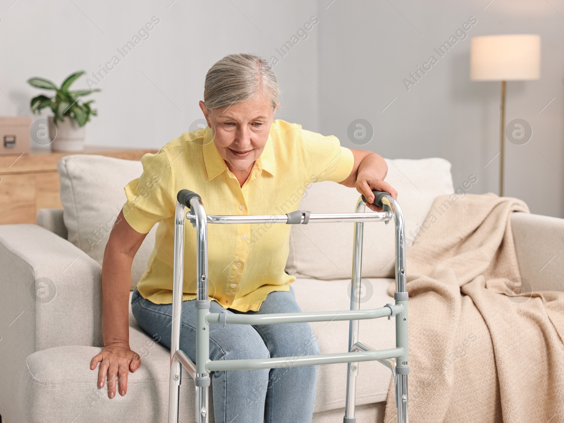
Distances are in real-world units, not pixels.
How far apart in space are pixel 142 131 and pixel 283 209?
7.13 ft

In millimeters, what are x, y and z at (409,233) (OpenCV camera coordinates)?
(455, 79, 2166)

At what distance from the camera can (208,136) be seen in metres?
1.38

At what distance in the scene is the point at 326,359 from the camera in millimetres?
1133

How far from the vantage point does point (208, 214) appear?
1186 millimetres

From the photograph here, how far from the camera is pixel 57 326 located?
4.66 ft

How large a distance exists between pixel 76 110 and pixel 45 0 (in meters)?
0.60

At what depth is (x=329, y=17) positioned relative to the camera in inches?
168

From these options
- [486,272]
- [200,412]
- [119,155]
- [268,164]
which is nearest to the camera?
[200,412]

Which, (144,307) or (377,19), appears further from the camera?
(377,19)

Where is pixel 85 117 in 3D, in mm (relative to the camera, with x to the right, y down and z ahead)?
(-903, -429, 2773)

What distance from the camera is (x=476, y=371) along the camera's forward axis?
5.26ft

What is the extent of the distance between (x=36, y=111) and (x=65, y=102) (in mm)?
241

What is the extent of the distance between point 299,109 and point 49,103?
192cm

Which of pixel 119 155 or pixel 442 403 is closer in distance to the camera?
pixel 442 403

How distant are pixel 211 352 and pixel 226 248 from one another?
0.77 ft

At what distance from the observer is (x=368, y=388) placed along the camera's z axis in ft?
5.04

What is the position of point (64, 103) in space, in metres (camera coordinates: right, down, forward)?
(-1.00, -0.50, 2.78)

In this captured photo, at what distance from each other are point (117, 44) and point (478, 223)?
212 cm

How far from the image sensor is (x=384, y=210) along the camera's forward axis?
4.35ft

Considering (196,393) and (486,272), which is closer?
(196,393)

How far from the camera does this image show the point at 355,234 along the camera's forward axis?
4.83ft

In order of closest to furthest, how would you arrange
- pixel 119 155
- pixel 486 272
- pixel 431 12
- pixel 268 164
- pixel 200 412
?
pixel 200 412 < pixel 268 164 < pixel 486 272 < pixel 119 155 < pixel 431 12
